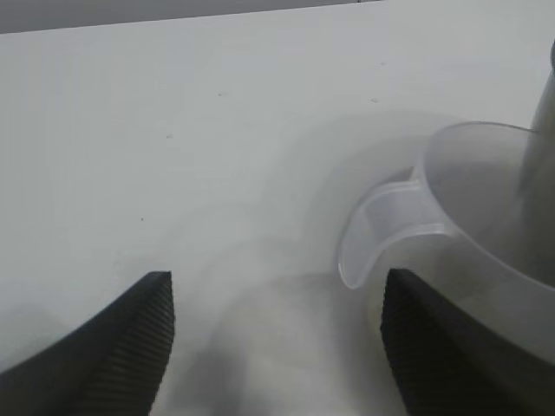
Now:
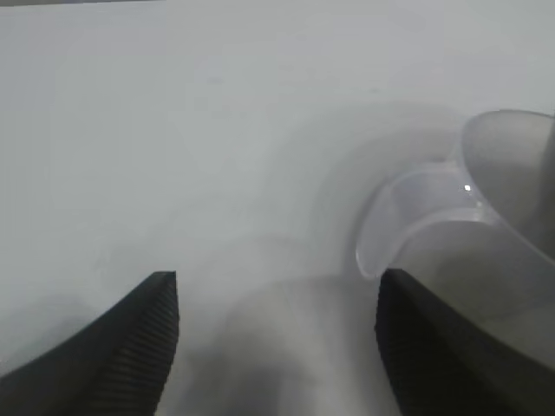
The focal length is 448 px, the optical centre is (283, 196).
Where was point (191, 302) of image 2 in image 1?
[190, 300]
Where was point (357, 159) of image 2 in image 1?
[350, 163]
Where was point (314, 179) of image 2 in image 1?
[308, 184]
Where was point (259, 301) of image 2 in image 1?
[254, 298]
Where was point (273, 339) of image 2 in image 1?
[266, 333]
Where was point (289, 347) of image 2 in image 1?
[280, 340]
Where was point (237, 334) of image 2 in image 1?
[232, 329]
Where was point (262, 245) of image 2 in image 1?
[257, 247]
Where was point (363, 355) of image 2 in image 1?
[350, 347]
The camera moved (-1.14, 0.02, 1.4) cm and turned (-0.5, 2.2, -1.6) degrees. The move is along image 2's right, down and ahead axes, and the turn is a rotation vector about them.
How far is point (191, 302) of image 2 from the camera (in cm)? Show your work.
In image 1: (190, 300)
Lens distortion: small
Without the rotation = (190, 300) rotated by (0.5, -2.2, 1.6) degrees = (169, 294)
Shift in x = 169 - 191 = -22 px
Pixels from centre = 169 - 283 = -114 px
Depth = (focal length * move right - pixels from centre * move ahead) / shift = (448 * (-1.14) - (-114) * 1.4) / (-22) = (-510.72 - (-159.6)) / (-22) = -351.12 / (-22) = 16.0 cm
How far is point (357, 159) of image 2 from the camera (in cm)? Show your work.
In image 1: (350, 163)
Lens distortion: small
Without the rotation = (350, 163) rotated by (0.5, -2.2, 1.6) degrees = (333, 161)
Shift in x = 333 - 357 = -24 px
Pixels from centre = 333 - 283 = 50 px
Depth = (focal length * move right - pixels from centre * move ahead) / shift = (448 * (-1.14) - 50 * 1.4) / (-24) = (-510.72 - 70) / (-24) = -580.72 / (-24) = 24.2 cm
